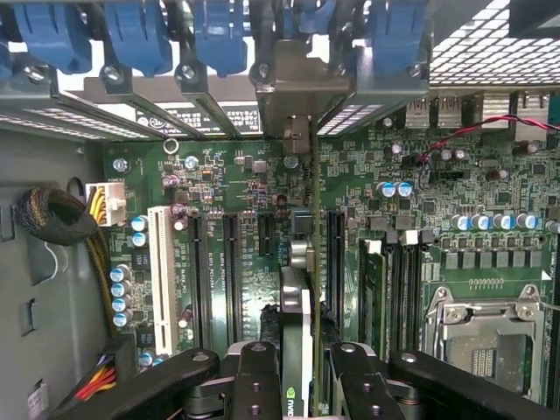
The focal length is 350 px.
The gpu at <299, 297> is at a depth of 5.3in.
The camera sees the motherboard at <262, 189> at a depth of 8.0in.
Between pixel <439, 17> and pixel <332, 276>, the more distant from the lens is pixel <332, 276>.
From the viewpoint of this photo, pixel <217, 367> is 3.8in away.
From where the picture was taken, pixel <432, 181> is about 8.0in away.
